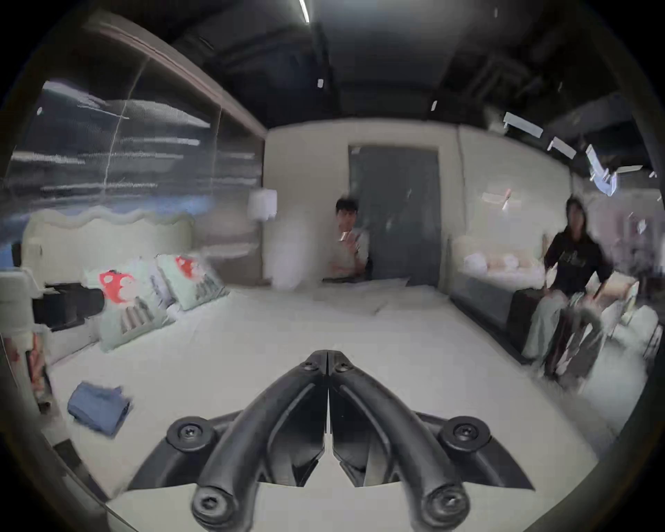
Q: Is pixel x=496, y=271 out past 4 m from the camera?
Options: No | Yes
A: No
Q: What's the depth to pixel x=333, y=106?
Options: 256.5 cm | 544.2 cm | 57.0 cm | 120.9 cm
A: 256.5 cm
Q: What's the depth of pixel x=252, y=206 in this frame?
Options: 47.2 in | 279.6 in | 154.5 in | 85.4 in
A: 85.4 in
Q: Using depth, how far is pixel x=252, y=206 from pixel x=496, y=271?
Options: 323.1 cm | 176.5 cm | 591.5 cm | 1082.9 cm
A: 323.1 cm
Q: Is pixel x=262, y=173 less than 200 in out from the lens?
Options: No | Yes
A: Yes
